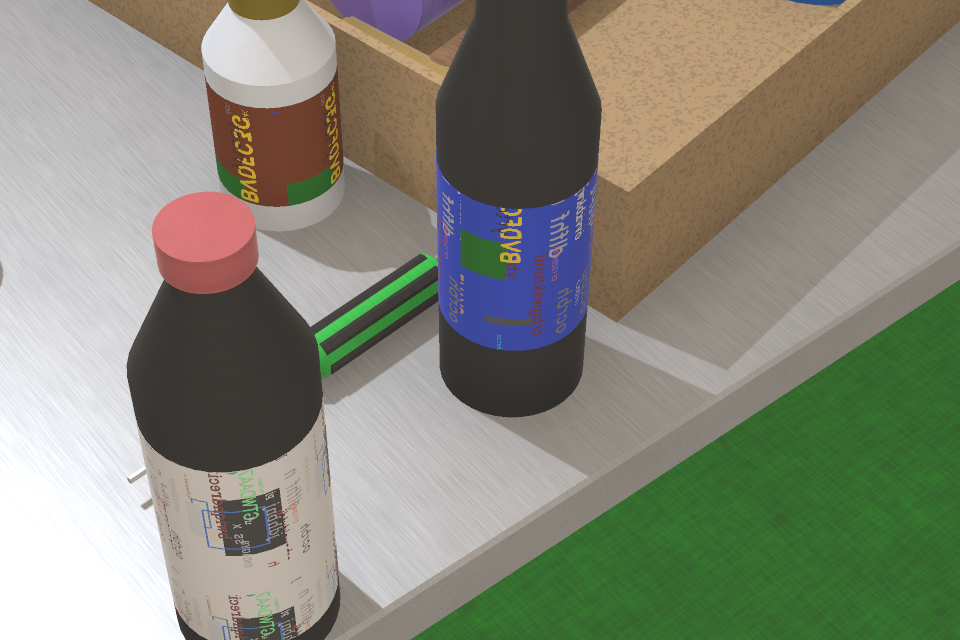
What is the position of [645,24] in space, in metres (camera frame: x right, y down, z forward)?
(0.084, -0.149, 0.892)

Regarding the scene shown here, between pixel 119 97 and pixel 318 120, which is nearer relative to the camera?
pixel 318 120

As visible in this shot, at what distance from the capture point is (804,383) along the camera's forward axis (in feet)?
5.958

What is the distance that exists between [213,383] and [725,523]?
1.216 metres

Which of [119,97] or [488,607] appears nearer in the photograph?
[119,97]

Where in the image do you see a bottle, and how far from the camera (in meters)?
(233, 434), 0.538 meters

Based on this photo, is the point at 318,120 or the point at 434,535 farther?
the point at 318,120

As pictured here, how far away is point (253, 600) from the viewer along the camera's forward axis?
60.1 centimetres

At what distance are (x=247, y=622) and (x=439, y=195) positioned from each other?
0.560 feet

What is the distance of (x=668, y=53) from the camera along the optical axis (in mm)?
876

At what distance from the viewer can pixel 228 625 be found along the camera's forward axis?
0.613 metres

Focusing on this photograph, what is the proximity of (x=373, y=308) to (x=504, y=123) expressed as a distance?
0.144 meters

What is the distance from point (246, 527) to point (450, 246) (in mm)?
147

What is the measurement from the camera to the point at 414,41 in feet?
2.892

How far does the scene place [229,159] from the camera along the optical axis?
769 mm

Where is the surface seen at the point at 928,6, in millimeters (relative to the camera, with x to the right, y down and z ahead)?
(217, -152, 856)

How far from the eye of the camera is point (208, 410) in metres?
0.534

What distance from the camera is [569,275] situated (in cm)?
66.9
